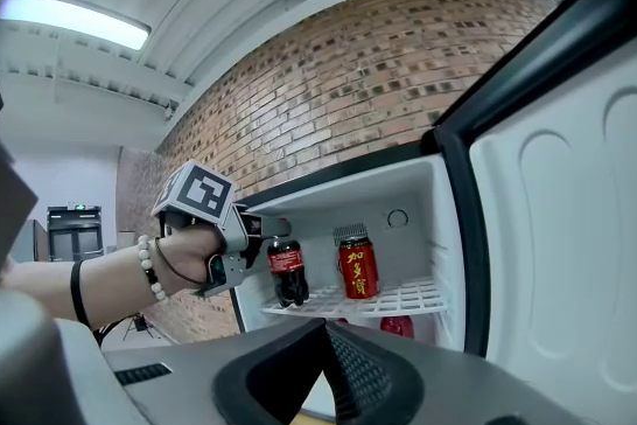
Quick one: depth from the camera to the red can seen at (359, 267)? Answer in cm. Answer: 29.7
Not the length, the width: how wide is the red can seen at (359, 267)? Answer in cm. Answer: 6.4
